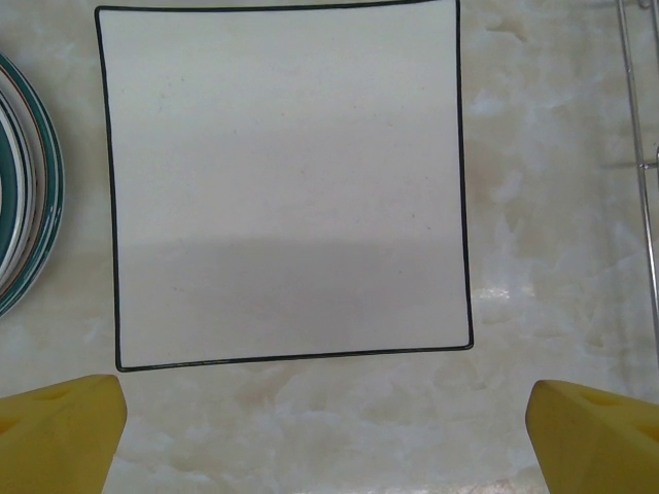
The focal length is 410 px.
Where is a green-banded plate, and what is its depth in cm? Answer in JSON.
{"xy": [19, 206], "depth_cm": 21.5}
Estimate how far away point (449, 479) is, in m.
0.271
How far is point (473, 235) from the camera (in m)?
0.269
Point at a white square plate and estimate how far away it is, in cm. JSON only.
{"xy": [288, 185], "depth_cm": 26.2}
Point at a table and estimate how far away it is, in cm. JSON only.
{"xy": [556, 257], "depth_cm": 27.2}
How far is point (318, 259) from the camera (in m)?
0.264
